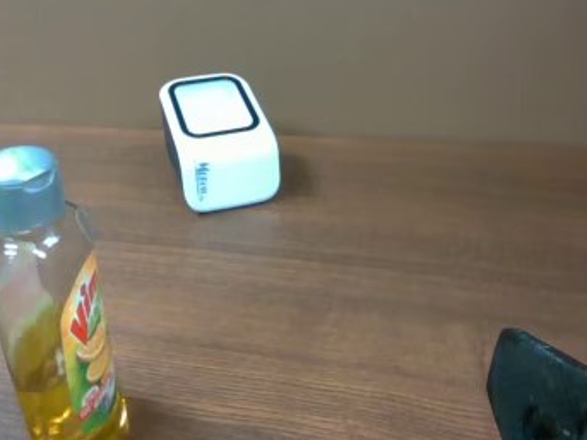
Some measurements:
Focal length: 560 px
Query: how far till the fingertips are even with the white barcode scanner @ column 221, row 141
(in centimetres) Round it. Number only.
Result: 37
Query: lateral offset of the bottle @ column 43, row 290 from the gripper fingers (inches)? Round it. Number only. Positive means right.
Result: -3
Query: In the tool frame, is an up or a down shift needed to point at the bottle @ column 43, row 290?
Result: down
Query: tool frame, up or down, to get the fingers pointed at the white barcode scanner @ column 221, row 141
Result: down
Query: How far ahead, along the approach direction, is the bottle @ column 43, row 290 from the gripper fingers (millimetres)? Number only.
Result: 112
